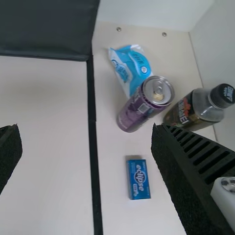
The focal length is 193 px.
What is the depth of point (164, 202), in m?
0.396
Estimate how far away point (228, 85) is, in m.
0.324
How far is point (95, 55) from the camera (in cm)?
48.5
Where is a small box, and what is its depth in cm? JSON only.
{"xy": [138, 179], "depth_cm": 38.2}
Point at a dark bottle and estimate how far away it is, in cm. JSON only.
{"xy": [195, 110], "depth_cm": 34.8}
